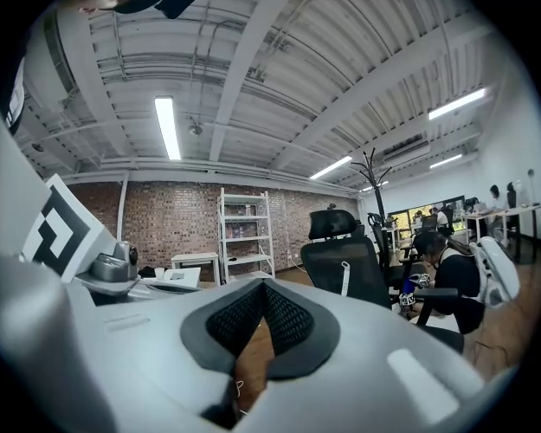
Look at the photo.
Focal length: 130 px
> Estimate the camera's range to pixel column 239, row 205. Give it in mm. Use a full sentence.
The camera sees pixel column 239, row 205 at a depth of 3000 millimetres.
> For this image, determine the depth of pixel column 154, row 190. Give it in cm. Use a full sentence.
Pixel column 154, row 190 is at a depth of 213.5 centimetres.
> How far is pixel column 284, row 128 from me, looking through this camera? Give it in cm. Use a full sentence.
Pixel column 284, row 128 sits 216.0 centimetres from the camera.
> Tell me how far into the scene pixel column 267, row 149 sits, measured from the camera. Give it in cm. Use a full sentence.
The estimated depth of pixel column 267, row 149 from the camera is 273.6 centimetres.
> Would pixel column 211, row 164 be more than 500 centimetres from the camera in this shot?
No
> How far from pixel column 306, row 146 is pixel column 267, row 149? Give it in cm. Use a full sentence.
The distance separating pixel column 267, row 149 and pixel column 306, row 146 is roughly 90.2 centimetres.
